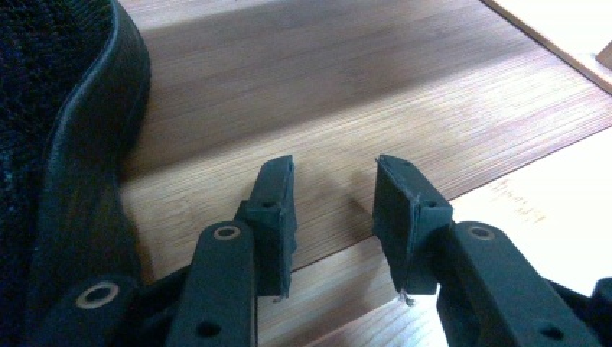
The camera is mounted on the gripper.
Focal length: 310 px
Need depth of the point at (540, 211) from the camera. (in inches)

Estimated at 4.7 in.

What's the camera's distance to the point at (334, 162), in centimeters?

Its depth is about 12.8 cm.

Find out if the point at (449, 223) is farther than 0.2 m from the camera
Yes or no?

No.

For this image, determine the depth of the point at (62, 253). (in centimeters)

The point at (62, 253) sits about 7.0 cm away.

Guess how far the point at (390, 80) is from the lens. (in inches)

Estimated at 6.1 in.

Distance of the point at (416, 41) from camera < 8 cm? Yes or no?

No.

